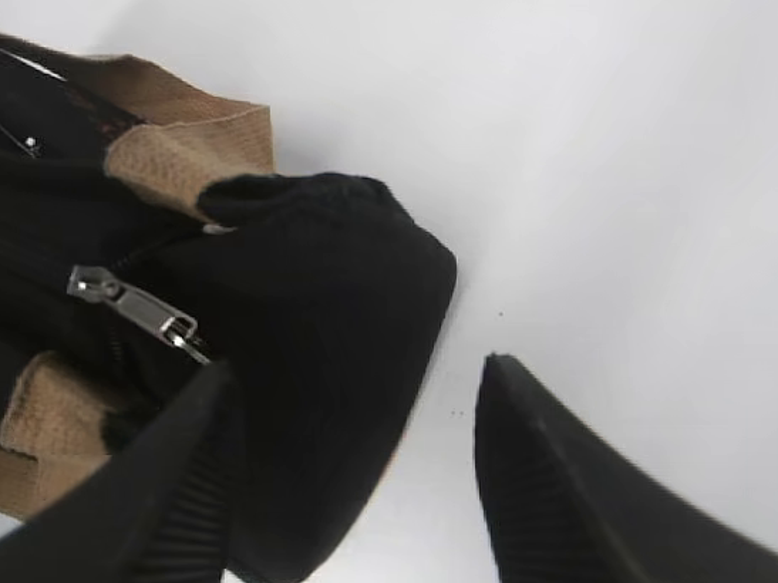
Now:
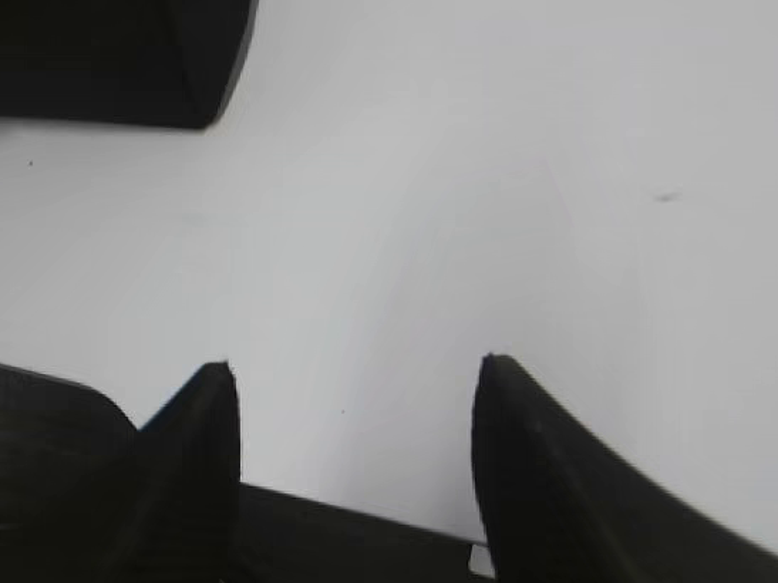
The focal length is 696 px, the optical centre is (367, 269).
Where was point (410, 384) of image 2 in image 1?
out of view
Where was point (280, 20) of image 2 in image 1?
[433, 434]
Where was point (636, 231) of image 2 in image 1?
out of view
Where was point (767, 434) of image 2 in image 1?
out of view
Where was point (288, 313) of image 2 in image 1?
out of view
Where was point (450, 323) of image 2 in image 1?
out of view
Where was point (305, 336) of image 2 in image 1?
out of view
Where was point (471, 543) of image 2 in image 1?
out of view
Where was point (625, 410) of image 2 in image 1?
out of view
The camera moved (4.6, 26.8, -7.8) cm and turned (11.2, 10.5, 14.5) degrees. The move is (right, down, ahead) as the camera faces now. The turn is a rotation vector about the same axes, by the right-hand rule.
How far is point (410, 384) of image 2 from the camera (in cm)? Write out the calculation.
Same point in image 1: out of view, so can't triangulate
Depth by eye ≈ 31.6 cm
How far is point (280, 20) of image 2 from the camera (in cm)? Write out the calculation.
Same point in image 1: (433, 434)
Lens distortion: small
Corrected for the turn = (433, 434) rotated by (-11.2, -10.5, -14.5) degrees = (366, 577)
Parallax in y = 577 - 20 = 557 px
Pixels from centre = 577 - 269 = 308 px
Depth = (focal length × move down - pixels from centre × move ahead) / parallax = (696 × 26.8 - 308 × (-7.8)) / 557 = (18652.8 - (-2402.4)) / 557 = 21055.2 / 557 = 37.8 cm
